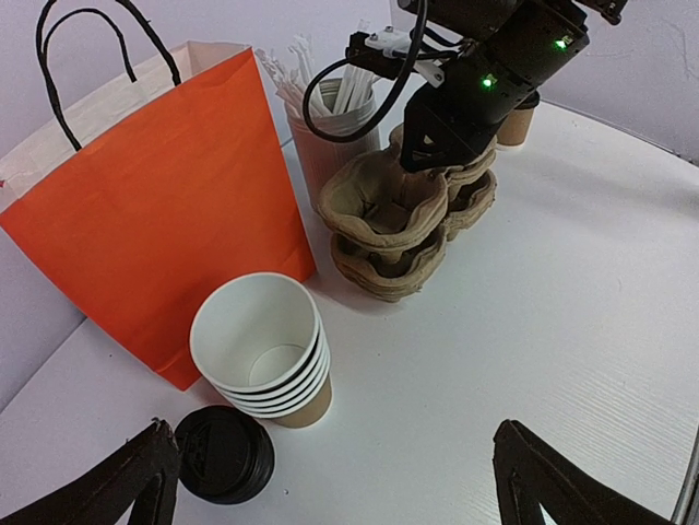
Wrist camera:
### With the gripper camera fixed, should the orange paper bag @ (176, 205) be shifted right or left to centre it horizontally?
right

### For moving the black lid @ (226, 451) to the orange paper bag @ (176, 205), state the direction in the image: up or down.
up

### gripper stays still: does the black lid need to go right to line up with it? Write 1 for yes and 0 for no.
1

